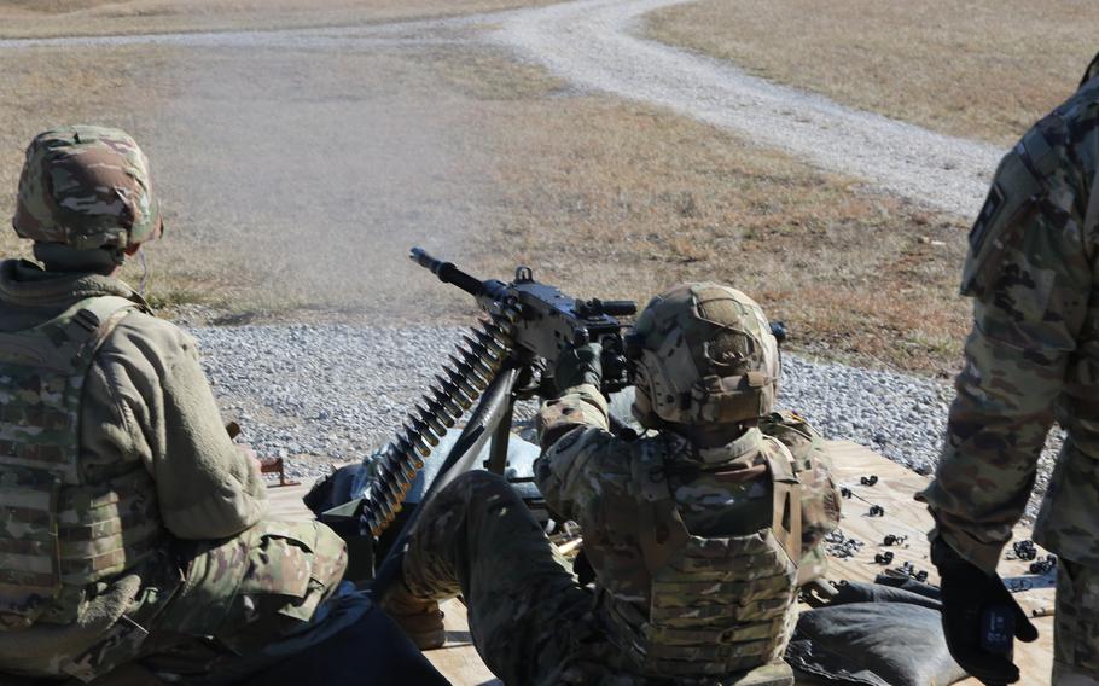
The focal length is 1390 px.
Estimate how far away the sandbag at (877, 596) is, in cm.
427.3
